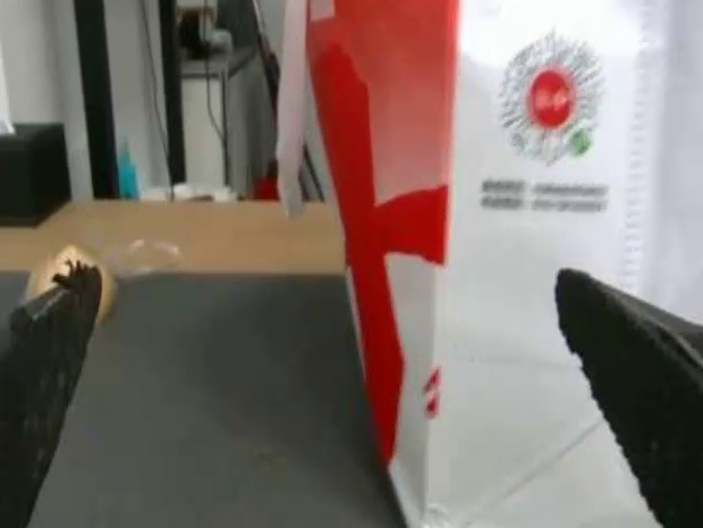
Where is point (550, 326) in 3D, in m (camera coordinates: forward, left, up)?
(0.290, -0.100, -0.024)

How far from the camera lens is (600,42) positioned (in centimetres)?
27.4

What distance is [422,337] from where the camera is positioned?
30.4 cm

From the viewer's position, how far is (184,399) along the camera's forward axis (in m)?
0.43

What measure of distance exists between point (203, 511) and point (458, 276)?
7.66 inches

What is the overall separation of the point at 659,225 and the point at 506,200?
7.2 centimetres

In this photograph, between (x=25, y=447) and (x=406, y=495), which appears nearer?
(x=25, y=447)

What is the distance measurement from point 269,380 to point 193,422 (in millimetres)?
74

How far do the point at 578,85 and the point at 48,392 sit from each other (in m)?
0.26

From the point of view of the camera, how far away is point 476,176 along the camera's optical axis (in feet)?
0.93

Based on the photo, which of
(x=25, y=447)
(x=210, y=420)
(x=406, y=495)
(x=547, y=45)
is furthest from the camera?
(x=210, y=420)

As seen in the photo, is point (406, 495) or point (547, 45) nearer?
point (547, 45)

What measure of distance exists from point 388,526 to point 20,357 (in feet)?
0.95

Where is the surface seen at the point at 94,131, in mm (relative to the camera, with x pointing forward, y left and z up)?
(965, 470, 183)

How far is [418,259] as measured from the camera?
299 mm

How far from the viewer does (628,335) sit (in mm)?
106

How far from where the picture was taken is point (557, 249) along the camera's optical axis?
284 mm

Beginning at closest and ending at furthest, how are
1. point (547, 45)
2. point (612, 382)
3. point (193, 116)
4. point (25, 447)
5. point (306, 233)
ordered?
point (25, 447) < point (612, 382) < point (547, 45) < point (306, 233) < point (193, 116)

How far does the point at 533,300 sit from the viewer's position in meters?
0.29

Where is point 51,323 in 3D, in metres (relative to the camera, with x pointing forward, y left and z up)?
(0.096, 0.056, -0.008)

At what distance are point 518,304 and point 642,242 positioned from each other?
0.199 ft

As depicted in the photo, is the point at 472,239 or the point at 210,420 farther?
the point at 210,420

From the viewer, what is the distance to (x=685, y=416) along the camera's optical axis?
0.09m
